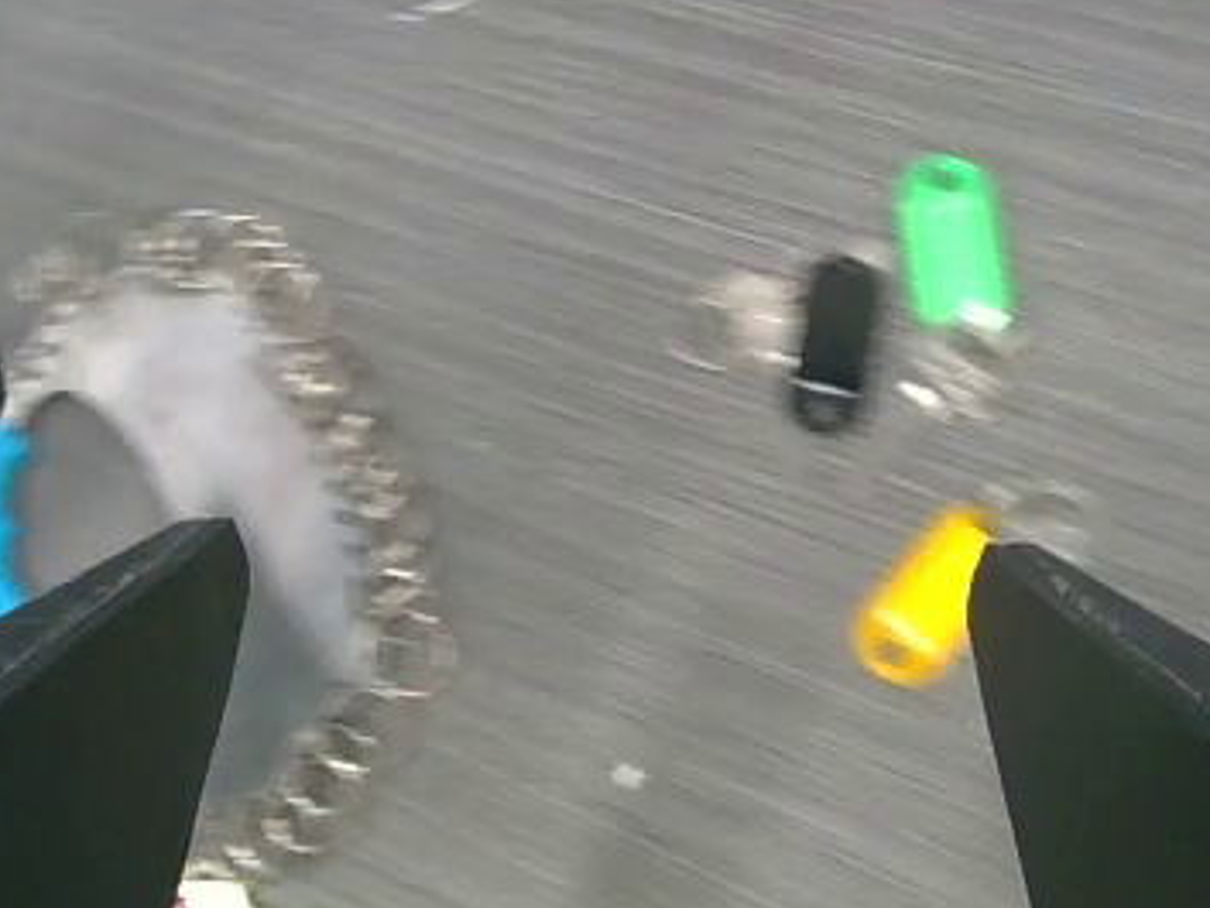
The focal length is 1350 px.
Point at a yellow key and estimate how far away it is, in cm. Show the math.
Pixel: (916, 597)
Edges: (888, 679), (974, 507)
Size in pixels = √((974 - 888)² + (679 - 507)²) = 192 px
Physical size ≈ 4.6 cm
Depth = focal length × physical size / size in pixels = 1350 × 4.6 / 192 = 32.3 cm
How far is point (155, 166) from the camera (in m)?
0.412
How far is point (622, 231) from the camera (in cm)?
37.0
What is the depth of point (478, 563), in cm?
34.3
